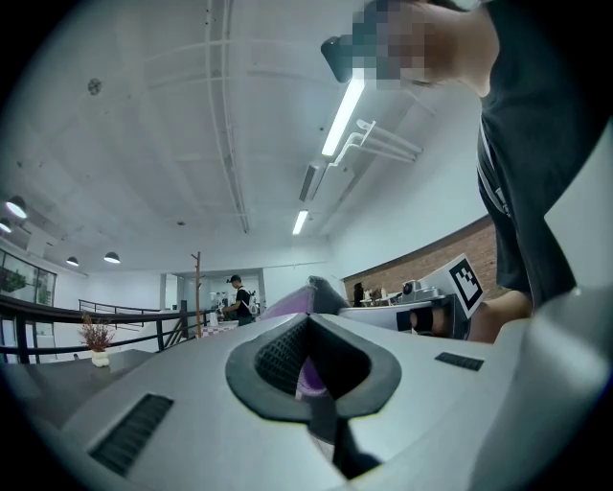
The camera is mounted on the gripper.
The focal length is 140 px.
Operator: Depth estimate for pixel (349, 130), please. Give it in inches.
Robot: ~74.1 in
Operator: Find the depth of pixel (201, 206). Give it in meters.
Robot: ~3.365 m
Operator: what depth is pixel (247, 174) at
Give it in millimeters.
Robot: ~2604 mm
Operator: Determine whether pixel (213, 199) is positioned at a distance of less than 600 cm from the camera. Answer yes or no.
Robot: Yes
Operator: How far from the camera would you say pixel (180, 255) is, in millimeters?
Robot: ~3754 mm
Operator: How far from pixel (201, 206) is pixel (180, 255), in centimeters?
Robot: ~186.0 cm
